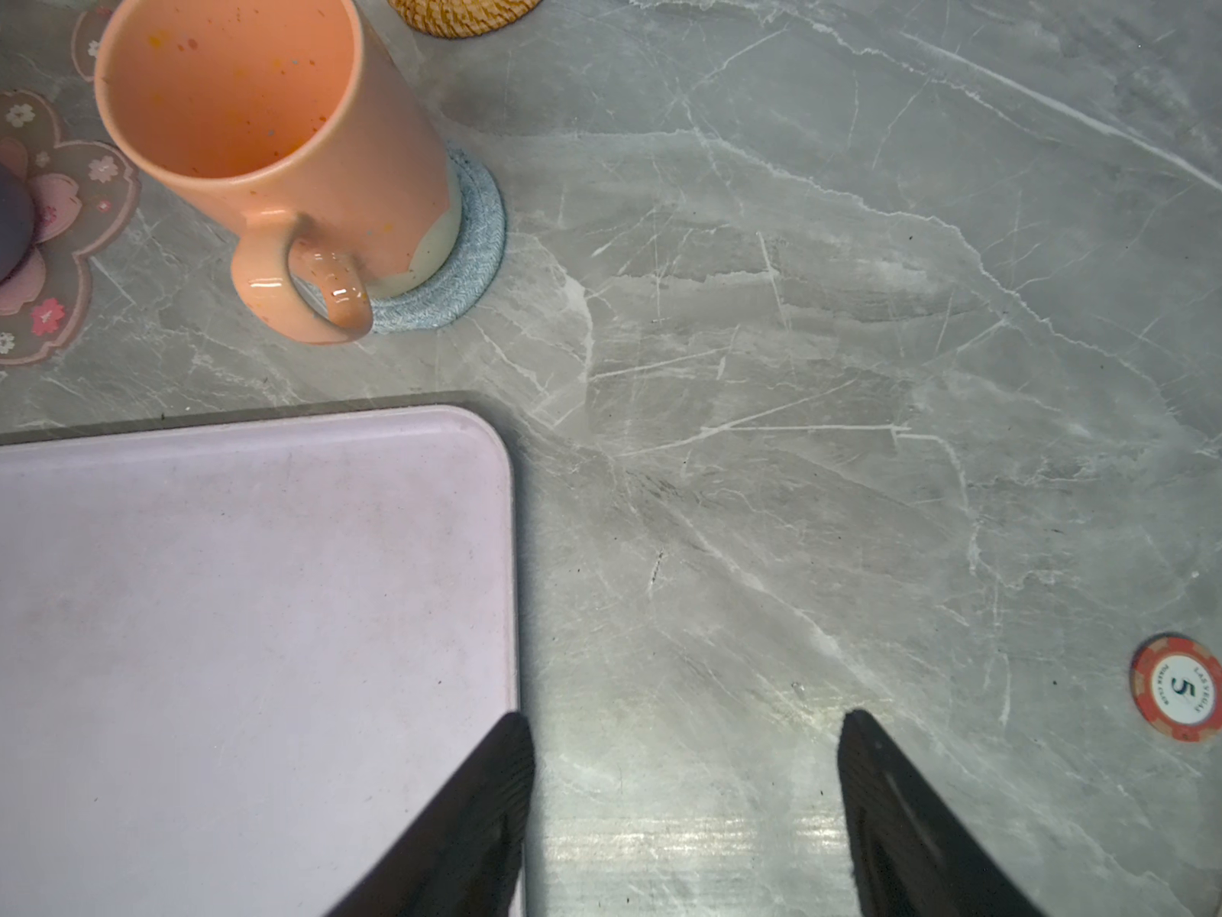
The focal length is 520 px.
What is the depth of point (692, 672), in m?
0.23
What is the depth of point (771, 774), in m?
0.22
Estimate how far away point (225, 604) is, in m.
0.24
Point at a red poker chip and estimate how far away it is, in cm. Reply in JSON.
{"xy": [1178, 676], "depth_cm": 22.2}
